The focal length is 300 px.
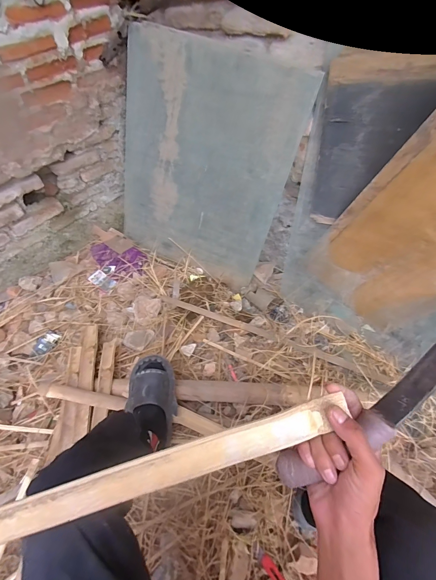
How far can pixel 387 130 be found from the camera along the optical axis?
28.56 inches

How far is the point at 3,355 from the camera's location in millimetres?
1038

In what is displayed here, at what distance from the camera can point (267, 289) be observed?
1200 millimetres

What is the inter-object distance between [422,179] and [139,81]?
3.059ft

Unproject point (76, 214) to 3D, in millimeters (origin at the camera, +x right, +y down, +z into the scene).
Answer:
(-613, -326, 1306)

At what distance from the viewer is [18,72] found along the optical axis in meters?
0.91

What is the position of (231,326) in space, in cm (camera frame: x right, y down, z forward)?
(5.0, 13.4, 111.0)

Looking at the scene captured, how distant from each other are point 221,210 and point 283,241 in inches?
10.34

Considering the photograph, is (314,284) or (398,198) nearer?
(398,198)

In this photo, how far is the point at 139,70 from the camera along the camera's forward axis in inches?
39.73

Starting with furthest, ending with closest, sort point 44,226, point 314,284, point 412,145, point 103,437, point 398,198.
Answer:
point 44,226 > point 314,284 > point 398,198 > point 412,145 > point 103,437

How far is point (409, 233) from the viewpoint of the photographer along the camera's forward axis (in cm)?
79.7

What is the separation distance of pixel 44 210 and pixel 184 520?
1.17 m

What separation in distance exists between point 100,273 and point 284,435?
113.8 centimetres

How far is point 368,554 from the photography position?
279 millimetres

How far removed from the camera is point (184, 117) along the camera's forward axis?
1.00 meters

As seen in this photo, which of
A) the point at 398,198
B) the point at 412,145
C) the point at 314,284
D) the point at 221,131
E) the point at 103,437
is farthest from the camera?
the point at 314,284

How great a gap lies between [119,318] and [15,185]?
59.9cm

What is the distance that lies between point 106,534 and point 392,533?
317 millimetres

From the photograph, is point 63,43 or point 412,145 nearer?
point 412,145

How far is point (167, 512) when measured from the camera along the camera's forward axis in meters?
0.77

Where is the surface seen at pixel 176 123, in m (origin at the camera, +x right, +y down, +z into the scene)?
(-0.142, -0.570, 1.029)

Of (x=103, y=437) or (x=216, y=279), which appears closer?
(x=103, y=437)
